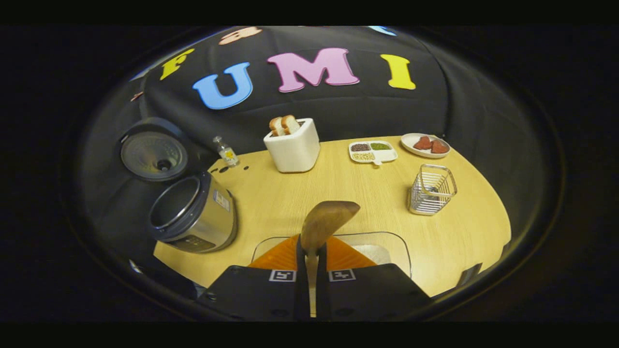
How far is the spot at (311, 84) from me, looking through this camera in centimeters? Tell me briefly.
The spot at (311, 84) sits about 46.8 centimetres away.
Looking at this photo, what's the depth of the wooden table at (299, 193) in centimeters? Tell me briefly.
That's 39.1 centimetres.
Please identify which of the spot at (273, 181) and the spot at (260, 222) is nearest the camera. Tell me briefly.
The nearer one is the spot at (260, 222).
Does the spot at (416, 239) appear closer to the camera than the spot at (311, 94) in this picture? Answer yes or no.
yes
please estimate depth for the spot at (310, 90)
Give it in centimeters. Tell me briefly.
Approximately 49.3 centimetres.
